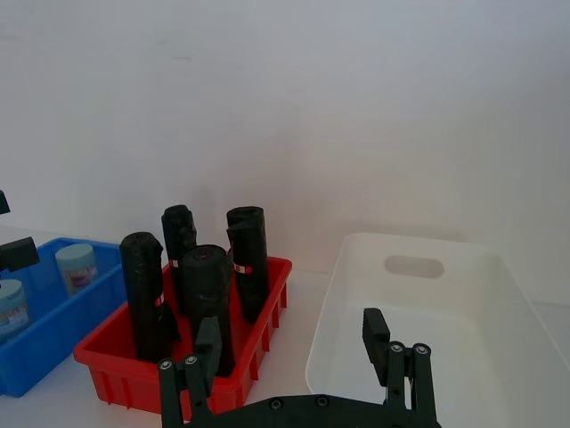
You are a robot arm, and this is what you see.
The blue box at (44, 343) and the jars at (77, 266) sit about 13.3 cm from each other.
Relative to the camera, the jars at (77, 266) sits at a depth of 50.4 cm.
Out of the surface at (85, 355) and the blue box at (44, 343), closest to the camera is the surface at (85, 355).
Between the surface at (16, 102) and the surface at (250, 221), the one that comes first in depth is the surface at (250, 221).
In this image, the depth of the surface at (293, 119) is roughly 53.6 cm.
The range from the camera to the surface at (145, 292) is 37.6 cm.
